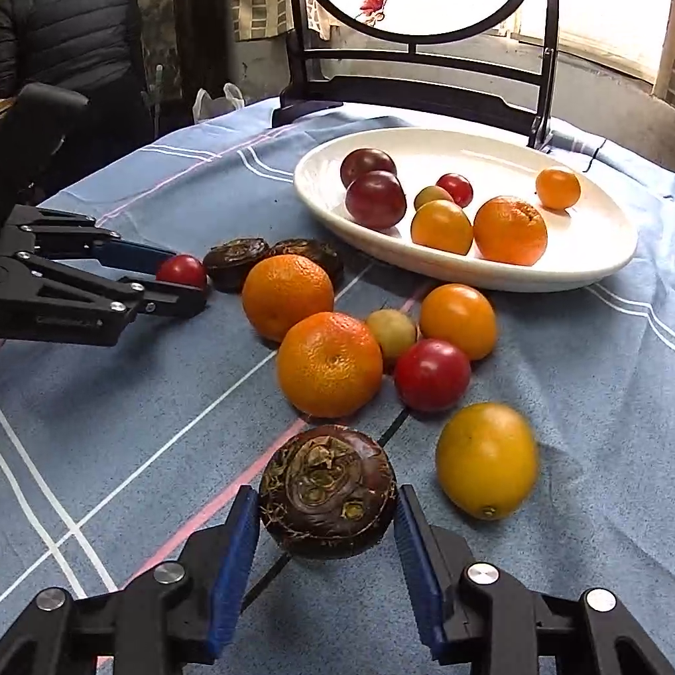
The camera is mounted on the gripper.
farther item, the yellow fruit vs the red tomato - The red tomato.
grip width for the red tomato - 3.1 centimetres.
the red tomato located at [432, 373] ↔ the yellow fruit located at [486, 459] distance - 4.5 centimetres.
